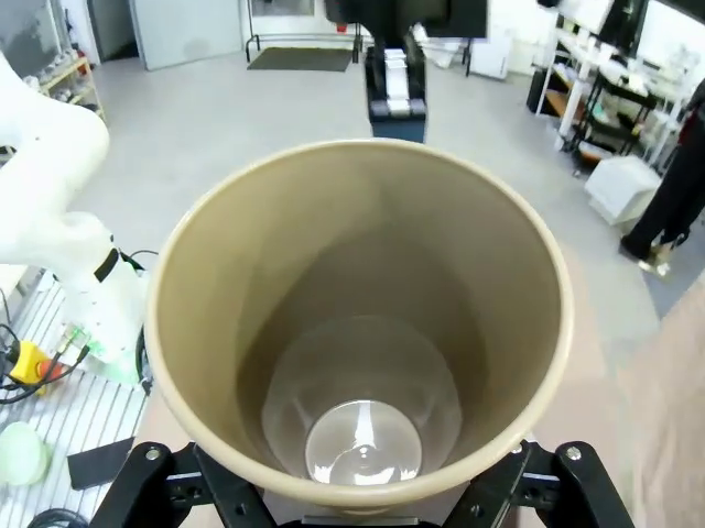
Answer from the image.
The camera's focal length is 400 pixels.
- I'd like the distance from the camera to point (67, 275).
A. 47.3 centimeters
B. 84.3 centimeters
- A
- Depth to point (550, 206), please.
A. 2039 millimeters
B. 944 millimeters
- A
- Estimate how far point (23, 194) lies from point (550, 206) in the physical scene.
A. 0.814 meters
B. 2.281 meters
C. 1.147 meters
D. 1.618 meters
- B
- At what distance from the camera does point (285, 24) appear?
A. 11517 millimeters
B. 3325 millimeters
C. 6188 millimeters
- B
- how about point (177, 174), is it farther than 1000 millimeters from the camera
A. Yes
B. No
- A
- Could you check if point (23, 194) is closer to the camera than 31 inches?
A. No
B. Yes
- B
